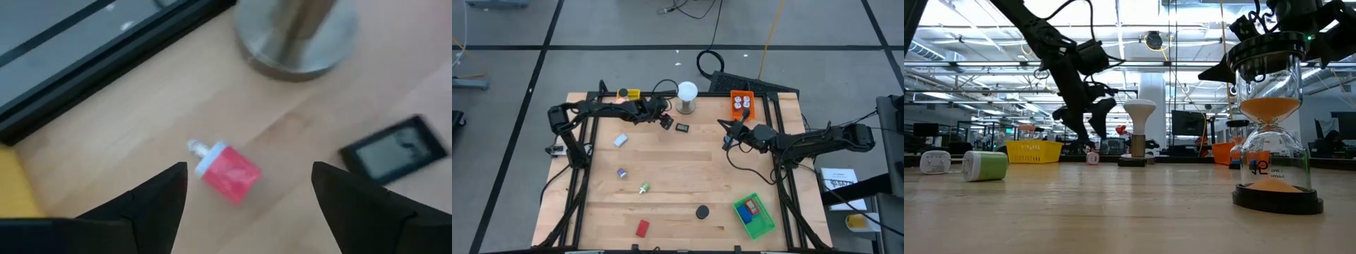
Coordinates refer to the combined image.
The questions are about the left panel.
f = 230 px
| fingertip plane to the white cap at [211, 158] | 29 mm |
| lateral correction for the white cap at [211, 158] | Left |
